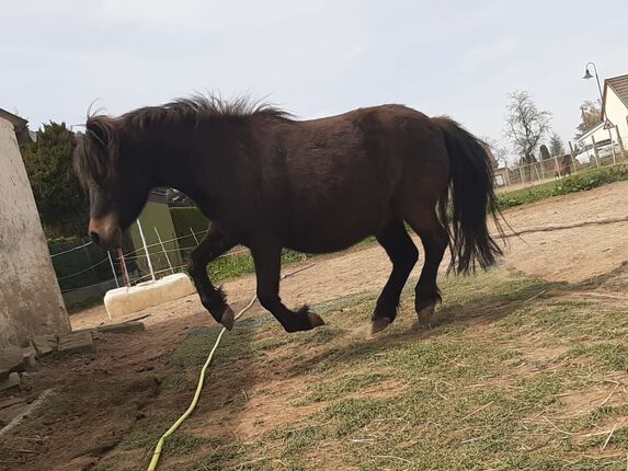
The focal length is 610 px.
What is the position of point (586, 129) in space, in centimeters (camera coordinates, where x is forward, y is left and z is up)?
(7409, -3289, 1275)

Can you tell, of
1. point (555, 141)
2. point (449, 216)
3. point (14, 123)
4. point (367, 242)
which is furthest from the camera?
point (555, 141)

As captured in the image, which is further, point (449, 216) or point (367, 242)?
point (367, 242)

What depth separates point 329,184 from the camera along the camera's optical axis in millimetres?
4610

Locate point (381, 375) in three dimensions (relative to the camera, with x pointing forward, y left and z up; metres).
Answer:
(3.42, -0.38, -0.78)

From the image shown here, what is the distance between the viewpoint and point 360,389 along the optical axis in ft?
10.7

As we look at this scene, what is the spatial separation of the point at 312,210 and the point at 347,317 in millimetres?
1532

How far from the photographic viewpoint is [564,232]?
892 centimetres

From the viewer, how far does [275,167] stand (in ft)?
15.1

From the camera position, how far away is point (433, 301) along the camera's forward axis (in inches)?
184

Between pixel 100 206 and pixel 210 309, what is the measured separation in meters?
1.17

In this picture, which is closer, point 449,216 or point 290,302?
point 449,216

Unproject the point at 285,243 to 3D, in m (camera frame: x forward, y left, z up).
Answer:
(4.75, 0.22, -0.06)

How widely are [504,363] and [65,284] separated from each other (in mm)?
19085

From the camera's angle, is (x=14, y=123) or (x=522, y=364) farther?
(x=14, y=123)

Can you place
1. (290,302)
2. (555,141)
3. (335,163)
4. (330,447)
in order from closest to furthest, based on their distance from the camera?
(330,447)
(335,163)
(290,302)
(555,141)

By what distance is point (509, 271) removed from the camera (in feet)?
21.3

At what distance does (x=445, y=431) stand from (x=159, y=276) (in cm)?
1739

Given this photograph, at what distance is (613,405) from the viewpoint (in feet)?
7.50

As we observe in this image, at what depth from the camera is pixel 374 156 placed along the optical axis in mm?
4802

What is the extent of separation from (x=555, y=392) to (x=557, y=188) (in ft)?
60.2

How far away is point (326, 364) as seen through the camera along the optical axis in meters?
4.07

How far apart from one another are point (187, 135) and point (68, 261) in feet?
55.3
